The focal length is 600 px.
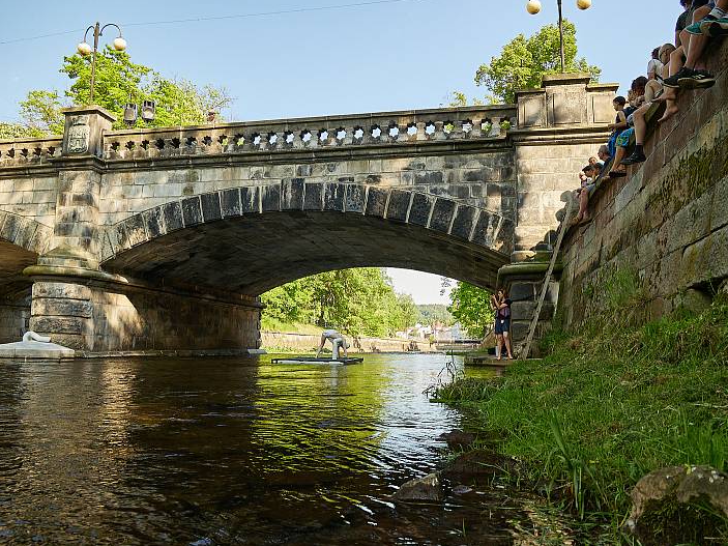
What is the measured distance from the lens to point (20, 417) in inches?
168

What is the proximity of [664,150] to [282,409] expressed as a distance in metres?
4.07

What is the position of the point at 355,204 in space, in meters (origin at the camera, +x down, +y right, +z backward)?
(-1.59, -0.19, -13.99)

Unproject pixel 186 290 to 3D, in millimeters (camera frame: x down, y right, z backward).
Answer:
(591, -5950, -20387)

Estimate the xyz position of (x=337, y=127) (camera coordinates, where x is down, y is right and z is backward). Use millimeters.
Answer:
(-3521, -650, -14613)

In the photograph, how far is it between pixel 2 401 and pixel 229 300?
18.2 m

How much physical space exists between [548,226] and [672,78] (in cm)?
789

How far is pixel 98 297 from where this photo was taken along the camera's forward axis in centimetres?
1598

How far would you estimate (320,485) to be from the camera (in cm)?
245

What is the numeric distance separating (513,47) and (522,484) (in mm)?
29612

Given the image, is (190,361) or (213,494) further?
(190,361)

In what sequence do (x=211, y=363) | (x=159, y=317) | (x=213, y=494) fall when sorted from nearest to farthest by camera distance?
(x=213, y=494)
(x=211, y=363)
(x=159, y=317)

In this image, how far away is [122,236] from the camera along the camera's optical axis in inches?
623

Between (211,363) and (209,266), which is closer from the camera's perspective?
(211,363)

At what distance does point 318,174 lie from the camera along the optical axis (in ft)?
47.6

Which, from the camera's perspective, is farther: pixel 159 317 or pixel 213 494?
pixel 159 317

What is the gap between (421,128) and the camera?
13958 mm

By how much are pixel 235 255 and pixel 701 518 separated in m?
18.3

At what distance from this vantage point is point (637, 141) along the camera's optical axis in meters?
6.02

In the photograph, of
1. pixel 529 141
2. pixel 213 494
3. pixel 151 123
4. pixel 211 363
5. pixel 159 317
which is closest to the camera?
pixel 213 494

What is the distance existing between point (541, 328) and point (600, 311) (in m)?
4.86

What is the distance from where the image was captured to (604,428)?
2567 millimetres

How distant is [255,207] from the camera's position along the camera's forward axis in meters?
14.7
